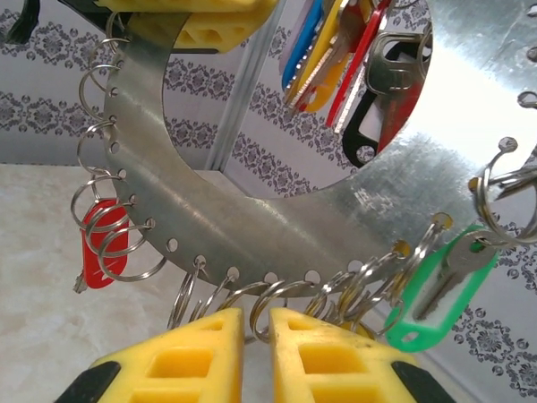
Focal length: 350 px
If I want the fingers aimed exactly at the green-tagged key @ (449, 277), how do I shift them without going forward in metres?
right by 0.053, up by 0.009
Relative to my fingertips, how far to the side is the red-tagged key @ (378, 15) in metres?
right by 0.042
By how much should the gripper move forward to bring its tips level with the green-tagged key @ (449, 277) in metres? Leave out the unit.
0.008
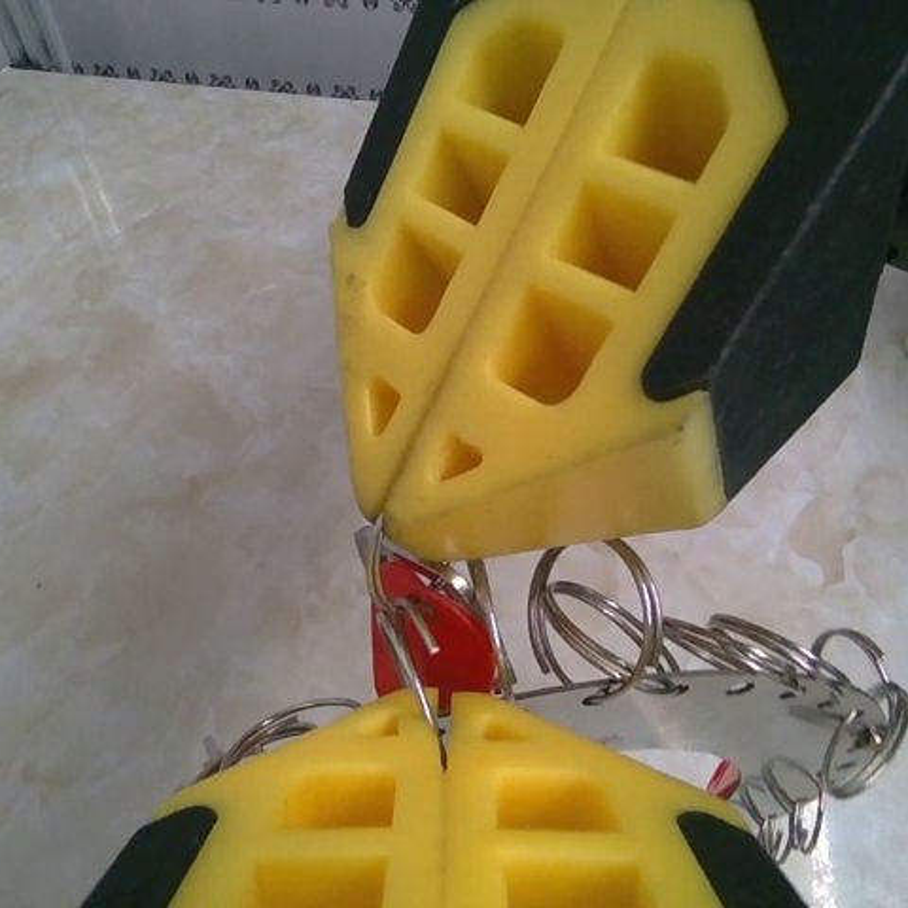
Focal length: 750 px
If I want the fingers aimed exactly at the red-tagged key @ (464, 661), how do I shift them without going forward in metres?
right by 0.002, up by 0.001
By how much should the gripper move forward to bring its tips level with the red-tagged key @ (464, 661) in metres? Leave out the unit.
0.012
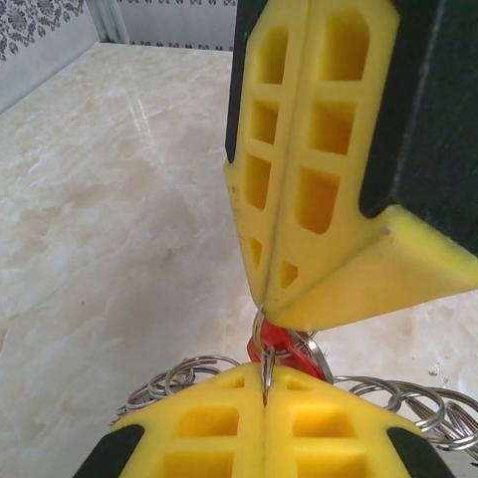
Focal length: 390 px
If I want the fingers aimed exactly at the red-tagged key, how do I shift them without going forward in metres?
right by 0.003, up by 0.002
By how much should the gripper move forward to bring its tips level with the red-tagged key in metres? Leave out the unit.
0.015
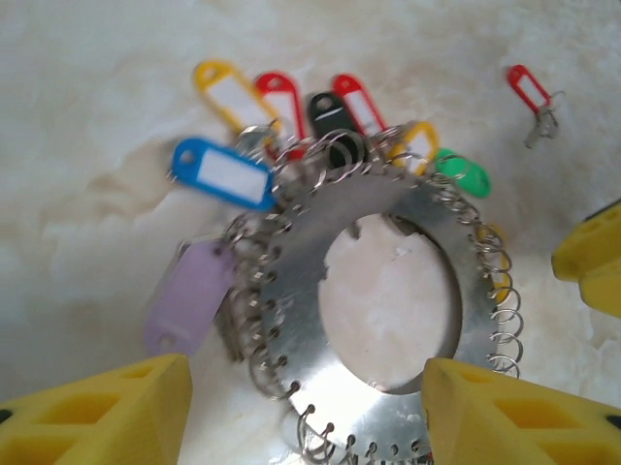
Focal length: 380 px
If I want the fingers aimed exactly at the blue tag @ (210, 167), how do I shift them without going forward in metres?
left by 0.041, up by 0.028
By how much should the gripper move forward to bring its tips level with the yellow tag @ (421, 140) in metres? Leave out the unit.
0.160
